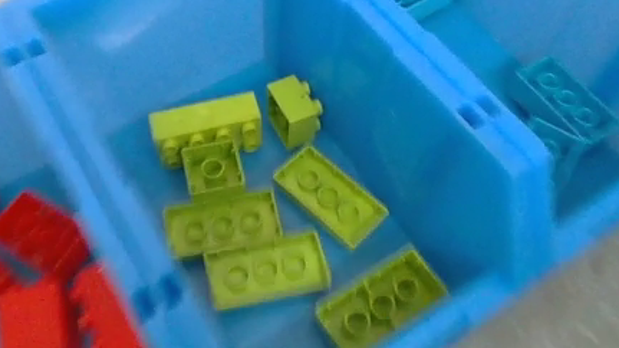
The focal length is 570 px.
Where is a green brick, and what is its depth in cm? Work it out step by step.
Location: (348, 210)
Endpoints: (290, 160), (371, 231)
Apparent size = sqrt((371 - 290)^2 + (231 - 160)^2) = 108 px
Physical size: about 6.4 cm
Distance = focal length * physical size / apparent size = 570 * 6.4 / 108 = 33.8 cm
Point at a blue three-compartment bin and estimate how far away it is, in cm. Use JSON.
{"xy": [32, 92], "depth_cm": 24.4}
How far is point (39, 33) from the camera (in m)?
0.260
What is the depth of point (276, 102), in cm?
34.2
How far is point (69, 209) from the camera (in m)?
0.336
